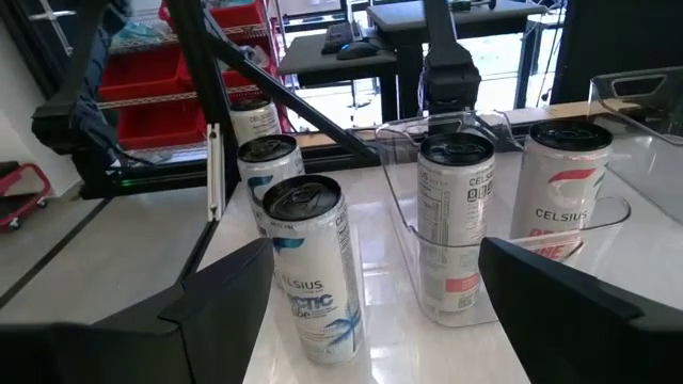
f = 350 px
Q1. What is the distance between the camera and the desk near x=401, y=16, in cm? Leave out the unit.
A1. 110.8

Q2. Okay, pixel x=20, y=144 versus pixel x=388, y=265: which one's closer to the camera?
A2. pixel x=388, y=265

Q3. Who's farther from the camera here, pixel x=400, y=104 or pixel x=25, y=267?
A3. pixel x=25, y=267

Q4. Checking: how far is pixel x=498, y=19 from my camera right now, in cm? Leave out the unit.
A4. 99.3

